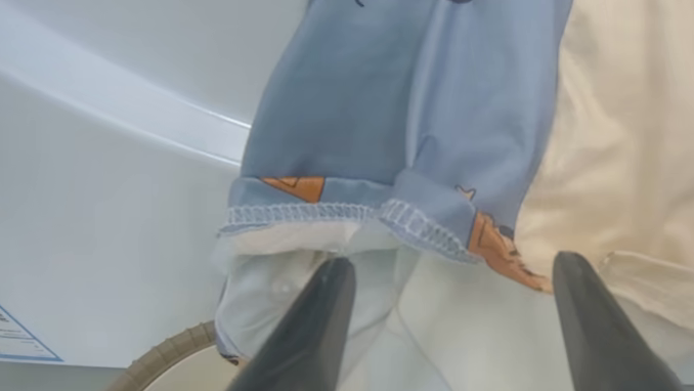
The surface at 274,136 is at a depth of 16.6 centimeters.
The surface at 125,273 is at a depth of 27.6 centimeters.
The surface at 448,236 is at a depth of 11.9 centimeters.
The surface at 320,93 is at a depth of 15.7 centimeters.
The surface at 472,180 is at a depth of 13.1 centimeters.
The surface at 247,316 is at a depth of 22.0 centimeters.
